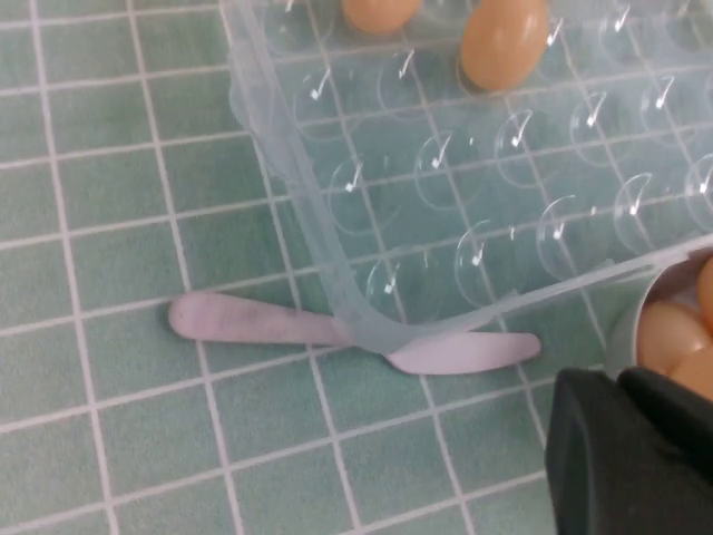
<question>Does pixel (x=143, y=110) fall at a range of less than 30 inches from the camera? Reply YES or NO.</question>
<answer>YES</answer>
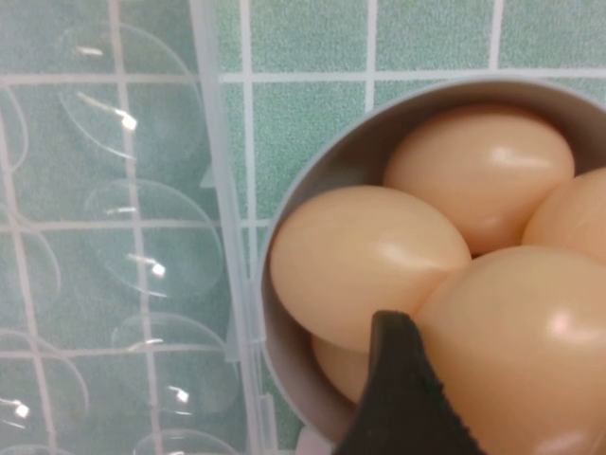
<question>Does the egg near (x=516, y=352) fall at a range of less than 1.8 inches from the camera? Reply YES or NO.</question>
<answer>NO</answer>
